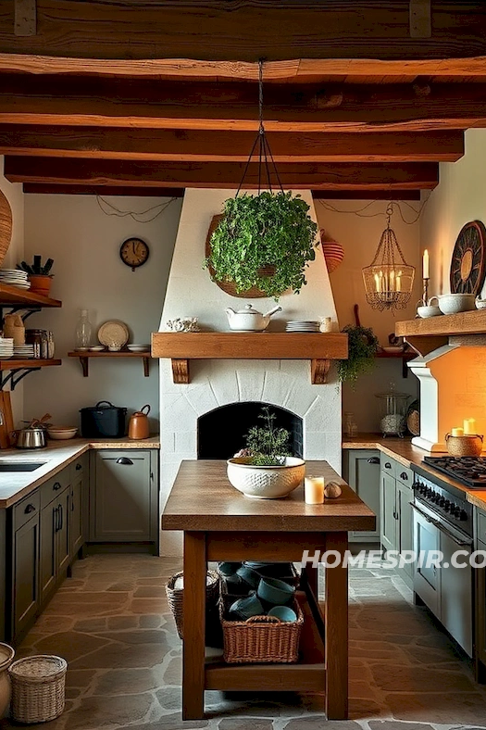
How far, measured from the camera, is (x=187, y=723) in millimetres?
3049

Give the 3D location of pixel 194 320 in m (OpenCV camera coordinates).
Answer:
(-0.36, -0.33, 5.43)

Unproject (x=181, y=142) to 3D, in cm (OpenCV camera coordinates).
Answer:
(-40, -147, 477)

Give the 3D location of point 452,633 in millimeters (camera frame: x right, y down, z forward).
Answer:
(1047, 1340, 3679)

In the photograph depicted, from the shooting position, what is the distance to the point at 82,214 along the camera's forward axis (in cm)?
609

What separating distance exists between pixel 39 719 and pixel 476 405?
312cm

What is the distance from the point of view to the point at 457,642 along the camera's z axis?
3.64 meters

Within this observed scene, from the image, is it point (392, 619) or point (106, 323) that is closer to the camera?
point (392, 619)

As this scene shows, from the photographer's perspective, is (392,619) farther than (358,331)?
No

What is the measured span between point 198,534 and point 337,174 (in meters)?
3.36

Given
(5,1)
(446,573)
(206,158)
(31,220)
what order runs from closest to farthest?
(5,1) < (446,573) < (206,158) < (31,220)

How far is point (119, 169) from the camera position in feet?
17.7

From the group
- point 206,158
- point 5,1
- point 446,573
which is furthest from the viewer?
point 206,158

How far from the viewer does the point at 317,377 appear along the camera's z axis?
5.58 m

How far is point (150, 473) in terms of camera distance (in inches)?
219

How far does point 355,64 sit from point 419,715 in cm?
277

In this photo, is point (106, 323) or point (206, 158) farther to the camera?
point (106, 323)

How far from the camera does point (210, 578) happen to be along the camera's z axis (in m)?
3.86

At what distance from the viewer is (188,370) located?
5532 mm

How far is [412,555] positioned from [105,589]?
199 cm

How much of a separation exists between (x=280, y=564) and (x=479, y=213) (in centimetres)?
256

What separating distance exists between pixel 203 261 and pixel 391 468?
2.06 m

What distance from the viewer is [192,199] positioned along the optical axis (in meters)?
5.63
